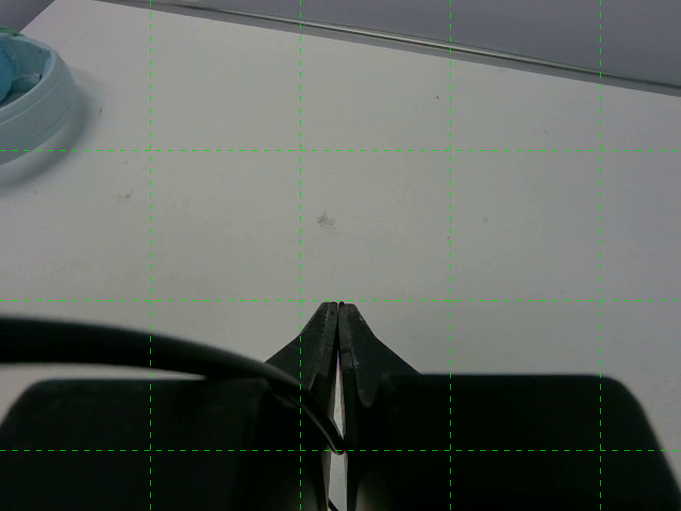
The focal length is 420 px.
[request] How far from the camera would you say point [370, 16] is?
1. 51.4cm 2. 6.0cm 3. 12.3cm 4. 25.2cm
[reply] 1. 51.4cm
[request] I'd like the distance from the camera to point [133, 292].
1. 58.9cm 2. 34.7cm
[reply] 2. 34.7cm
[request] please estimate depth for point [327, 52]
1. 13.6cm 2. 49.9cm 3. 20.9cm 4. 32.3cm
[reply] 2. 49.9cm
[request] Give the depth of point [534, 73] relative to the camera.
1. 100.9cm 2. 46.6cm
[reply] 2. 46.6cm
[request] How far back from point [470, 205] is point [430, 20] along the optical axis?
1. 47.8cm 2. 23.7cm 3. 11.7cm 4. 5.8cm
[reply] 3. 11.7cm
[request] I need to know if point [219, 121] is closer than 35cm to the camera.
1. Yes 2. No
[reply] 2. No
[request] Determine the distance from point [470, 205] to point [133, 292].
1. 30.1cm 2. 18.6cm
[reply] 1. 30.1cm
